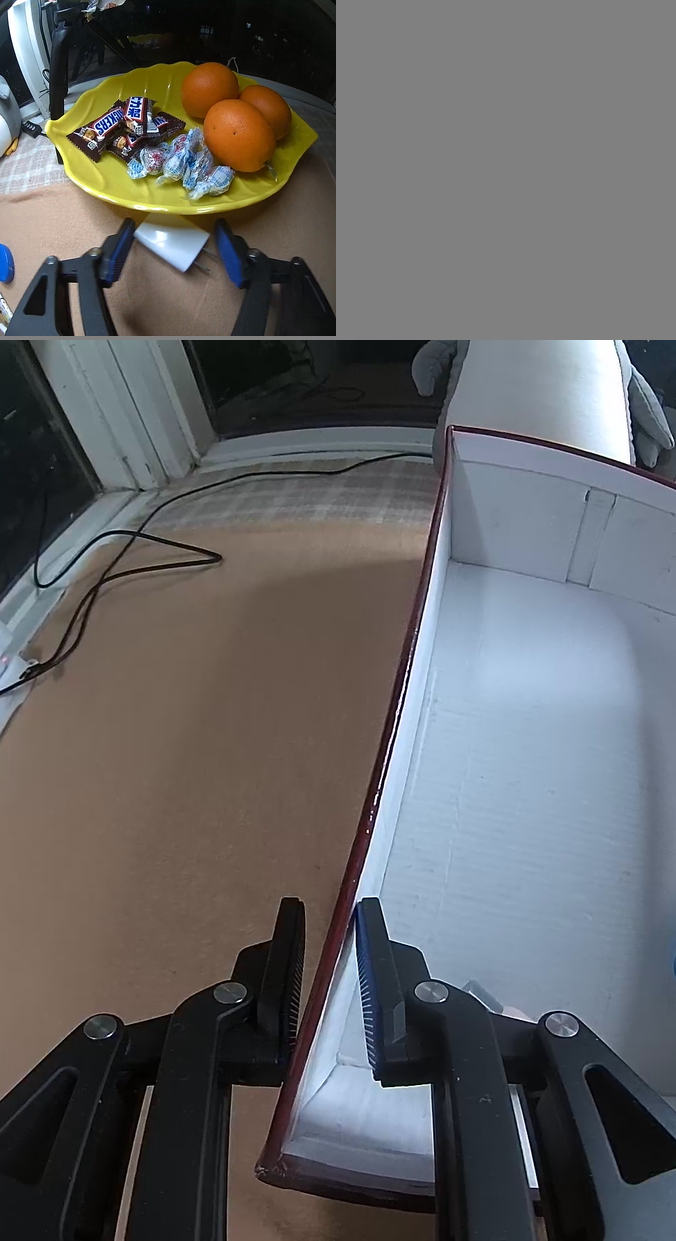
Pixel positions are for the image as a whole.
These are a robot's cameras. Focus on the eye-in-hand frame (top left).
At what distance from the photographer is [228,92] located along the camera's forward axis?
5.97 inches

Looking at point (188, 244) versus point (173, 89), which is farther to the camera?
point (173, 89)

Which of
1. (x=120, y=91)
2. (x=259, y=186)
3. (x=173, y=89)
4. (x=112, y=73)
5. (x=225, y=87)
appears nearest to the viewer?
(x=259, y=186)

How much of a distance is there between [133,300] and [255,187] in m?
0.141

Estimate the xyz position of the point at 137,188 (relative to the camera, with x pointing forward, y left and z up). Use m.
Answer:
(0.135, 0.026, -0.017)

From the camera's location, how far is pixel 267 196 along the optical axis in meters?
0.096

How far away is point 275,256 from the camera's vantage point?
0.365ft

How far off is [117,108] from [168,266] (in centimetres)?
17.1

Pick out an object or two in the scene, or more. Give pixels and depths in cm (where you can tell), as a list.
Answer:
- black stand [57,77]: 11.3 cm
- small tube [3,308]
- yellow dish [111,178]: 13.2 cm
- white plug adapter [174,242]: 10.0 cm
- blue round lid [2,262]

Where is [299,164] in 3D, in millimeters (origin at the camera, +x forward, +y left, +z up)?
(173, -189, 9)

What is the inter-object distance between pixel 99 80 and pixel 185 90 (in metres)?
0.176

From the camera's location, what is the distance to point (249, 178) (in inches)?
5.33

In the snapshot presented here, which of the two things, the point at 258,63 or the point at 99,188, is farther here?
the point at 258,63

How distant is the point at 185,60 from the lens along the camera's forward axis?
0.821 ft

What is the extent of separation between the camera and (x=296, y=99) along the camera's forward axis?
29.6 centimetres

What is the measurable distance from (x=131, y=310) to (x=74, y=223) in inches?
3.75

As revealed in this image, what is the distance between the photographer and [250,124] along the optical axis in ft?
0.375

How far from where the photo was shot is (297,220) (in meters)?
0.130
